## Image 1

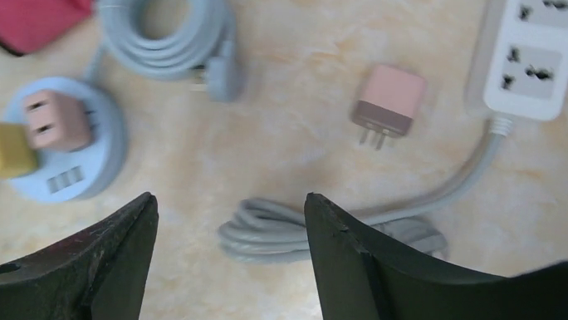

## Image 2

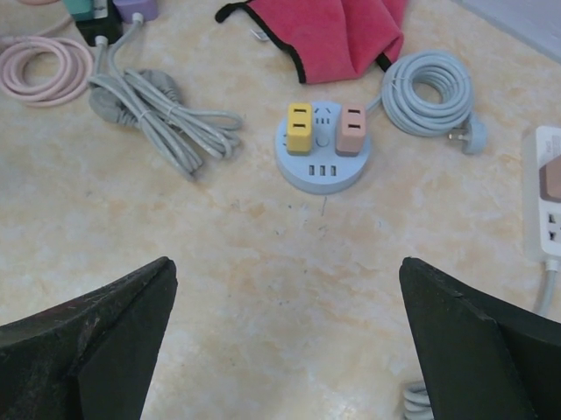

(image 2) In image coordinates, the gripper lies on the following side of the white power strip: left.
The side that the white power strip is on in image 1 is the right.
